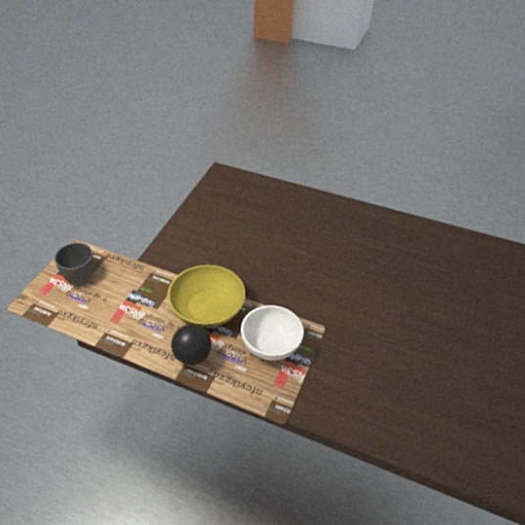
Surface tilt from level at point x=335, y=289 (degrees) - 0 deg
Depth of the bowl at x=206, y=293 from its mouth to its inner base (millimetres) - 36 millimetres
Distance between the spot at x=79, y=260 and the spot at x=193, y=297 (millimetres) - 239 millimetres
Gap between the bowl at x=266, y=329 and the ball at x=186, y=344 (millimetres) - 52 millimetres
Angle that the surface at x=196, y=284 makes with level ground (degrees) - 37 deg
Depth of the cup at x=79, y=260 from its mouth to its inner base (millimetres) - 57 millimetres
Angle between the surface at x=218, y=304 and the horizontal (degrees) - 0 deg
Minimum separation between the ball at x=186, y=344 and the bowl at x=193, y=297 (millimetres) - 8 millimetres
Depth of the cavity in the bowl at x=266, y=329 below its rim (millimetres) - 36 millimetres
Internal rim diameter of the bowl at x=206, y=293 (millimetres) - 131 millimetres
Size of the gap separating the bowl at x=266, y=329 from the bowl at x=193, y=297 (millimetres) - 18 millimetres
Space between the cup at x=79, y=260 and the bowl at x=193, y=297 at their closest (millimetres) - 154 millimetres
